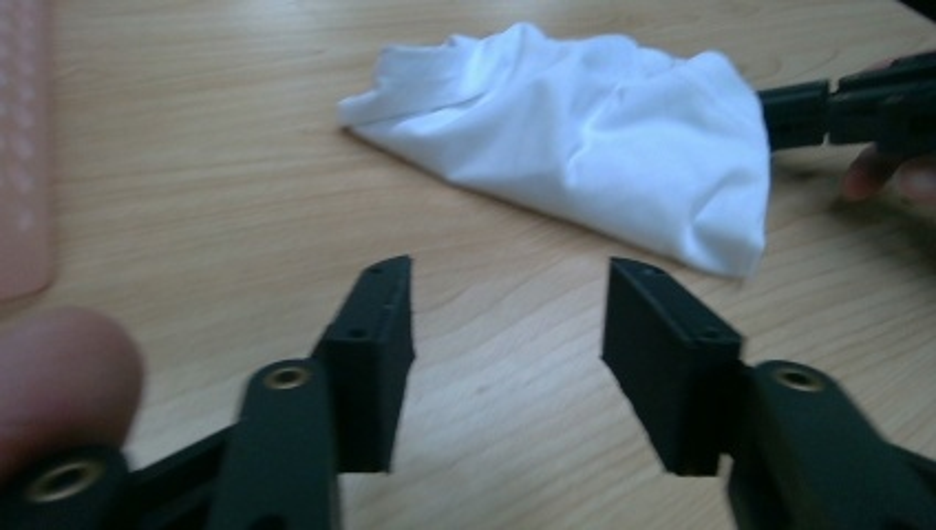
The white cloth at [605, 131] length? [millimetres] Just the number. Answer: 157
